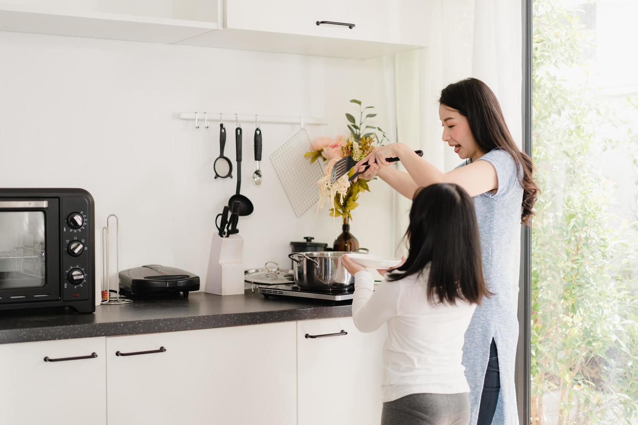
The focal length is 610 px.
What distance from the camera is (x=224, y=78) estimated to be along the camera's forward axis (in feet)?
7.61

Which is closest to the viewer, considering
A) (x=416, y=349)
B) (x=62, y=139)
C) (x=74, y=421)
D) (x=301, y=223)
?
(x=416, y=349)

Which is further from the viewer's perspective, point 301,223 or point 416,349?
point 301,223

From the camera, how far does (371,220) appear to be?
2.60 m

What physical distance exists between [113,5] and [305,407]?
1.52 m

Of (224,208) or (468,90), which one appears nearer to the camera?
(468,90)

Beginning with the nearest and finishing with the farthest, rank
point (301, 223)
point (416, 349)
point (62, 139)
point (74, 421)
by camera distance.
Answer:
1. point (416, 349)
2. point (74, 421)
3. point (62, 139)
4. point (301, 223)

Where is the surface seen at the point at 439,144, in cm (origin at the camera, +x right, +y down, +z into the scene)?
(45, -25, 226)

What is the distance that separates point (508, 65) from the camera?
6.49ft

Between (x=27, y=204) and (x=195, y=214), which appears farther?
(x=195, y=214)

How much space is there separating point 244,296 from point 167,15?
42.6 inches

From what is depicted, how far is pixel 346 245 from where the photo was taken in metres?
2.37

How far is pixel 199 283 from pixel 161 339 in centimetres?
44

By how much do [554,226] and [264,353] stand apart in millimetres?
1020

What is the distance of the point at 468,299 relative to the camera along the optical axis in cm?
128

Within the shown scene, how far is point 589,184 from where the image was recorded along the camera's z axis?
6.20 ft

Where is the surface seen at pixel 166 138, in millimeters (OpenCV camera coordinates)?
(-553, -268, 2227)

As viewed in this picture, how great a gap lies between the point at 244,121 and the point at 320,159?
347 mm

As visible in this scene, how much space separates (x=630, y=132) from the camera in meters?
1.75

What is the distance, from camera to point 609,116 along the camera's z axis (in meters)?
1.82

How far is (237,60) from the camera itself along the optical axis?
7.69ft

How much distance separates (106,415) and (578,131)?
161 centimetres

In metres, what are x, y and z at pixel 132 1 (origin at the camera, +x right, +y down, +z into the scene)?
(-0.67, -0.76, 2.20)
